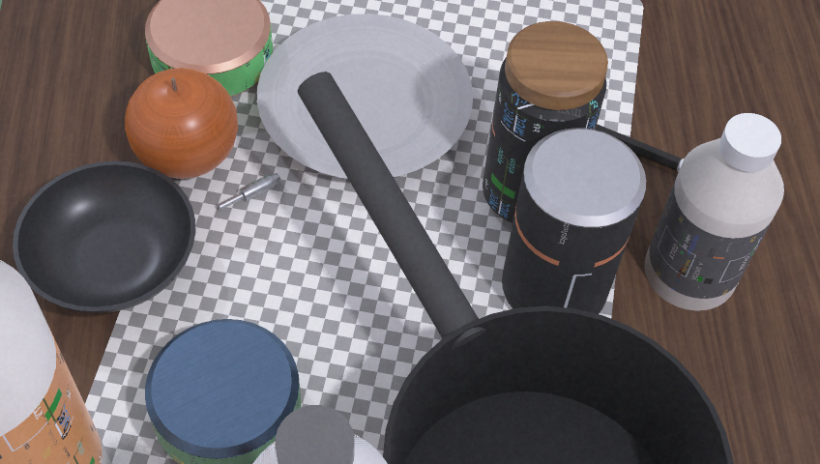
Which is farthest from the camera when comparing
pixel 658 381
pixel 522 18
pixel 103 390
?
pixel 522 18

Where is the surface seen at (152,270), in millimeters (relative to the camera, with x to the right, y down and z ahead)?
(-159, 24, 711)

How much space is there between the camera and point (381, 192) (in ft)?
2.031

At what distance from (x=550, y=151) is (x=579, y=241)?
0.052 meters

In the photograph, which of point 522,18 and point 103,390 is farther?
point 522,18

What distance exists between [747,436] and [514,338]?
0.160 meters

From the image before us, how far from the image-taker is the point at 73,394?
0.544m

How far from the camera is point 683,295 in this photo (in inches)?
27.72

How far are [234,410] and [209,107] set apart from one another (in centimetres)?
19.5

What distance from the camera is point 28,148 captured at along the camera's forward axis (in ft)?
2.506

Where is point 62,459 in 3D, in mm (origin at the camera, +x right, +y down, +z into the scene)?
(-165, 108, 547)

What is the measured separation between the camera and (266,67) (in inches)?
31.06

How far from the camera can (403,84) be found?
801mm

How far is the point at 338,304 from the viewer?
70.7cm

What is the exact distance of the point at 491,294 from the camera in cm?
71.5

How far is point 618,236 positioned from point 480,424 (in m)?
0.137

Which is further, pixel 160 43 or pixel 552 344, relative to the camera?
pixel 160 43
